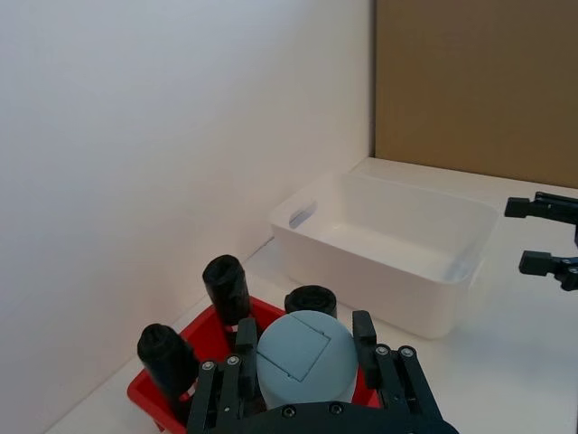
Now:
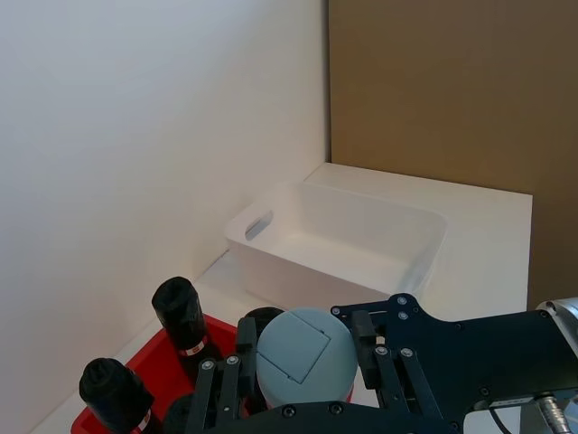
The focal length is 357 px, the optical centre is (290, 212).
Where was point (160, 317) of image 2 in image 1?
[209, 291]
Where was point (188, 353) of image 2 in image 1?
[233, 329]
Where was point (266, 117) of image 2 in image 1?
[312, 109]
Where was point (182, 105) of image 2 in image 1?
[232, 94]
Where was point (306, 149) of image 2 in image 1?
[350, 143]
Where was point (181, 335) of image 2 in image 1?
[228, 312]
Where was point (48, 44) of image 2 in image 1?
[116, 35]
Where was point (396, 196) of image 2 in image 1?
[442, 190]
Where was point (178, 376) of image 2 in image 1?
[222, 353]
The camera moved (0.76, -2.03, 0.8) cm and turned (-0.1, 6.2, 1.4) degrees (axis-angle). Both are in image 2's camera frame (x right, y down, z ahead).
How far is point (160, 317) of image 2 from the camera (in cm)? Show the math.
In image 1: (209, 291)
Lens distortion: small
Corrected for the turn = (209, 291) rotated by (0.1, -6.2, -1.4) degrees = (169, 295)
Shift in y = 295 - 317 = -22 px
Pixels from centre = 295 - 212 = 83 px
Depth = (focal length * move down - pixels from centre * move ahead) / shift = (357 * (-2.03) - 83 * 0.8) / (-22) = (-724.71 - 66.4) / (-22) = -791.11 / (-22) = 36.0 cm
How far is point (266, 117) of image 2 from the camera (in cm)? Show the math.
In image 1: (312, 109)
Lens distortion: small
Corrected for the turn = (312, 109) rotated by (0.1, -6.2, -1.4) degrees = (271, 108)
Shift in y = 108 - 117 = -9 px, too small to triangulate
Depth by eye: about 71.8 cm
